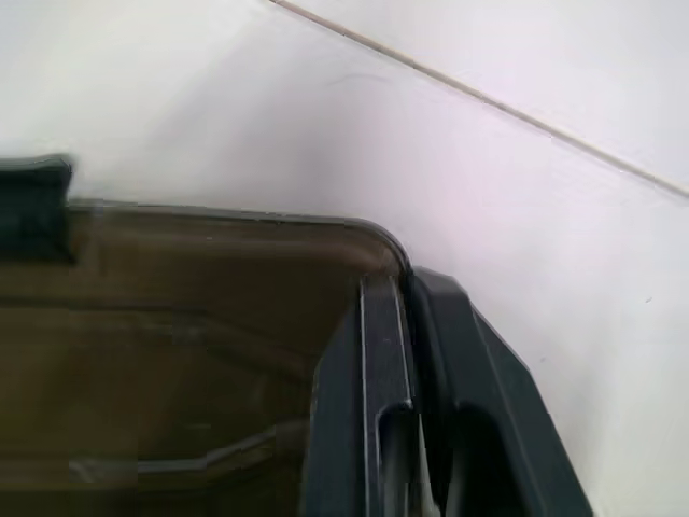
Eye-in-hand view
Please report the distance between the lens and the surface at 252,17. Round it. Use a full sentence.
The distance between the camera and the surface at 252,17 comes out to 16cm.

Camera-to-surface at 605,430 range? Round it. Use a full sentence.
In camera coordinates, the surface at 605,430 has a depth of 11cm.

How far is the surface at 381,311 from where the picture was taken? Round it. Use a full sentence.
The camera sees the surface at 381,311 at a depth of 7cm.

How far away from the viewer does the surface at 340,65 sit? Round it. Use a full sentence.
The z-distance from the camera to the surface at 340,65 is 15cm.

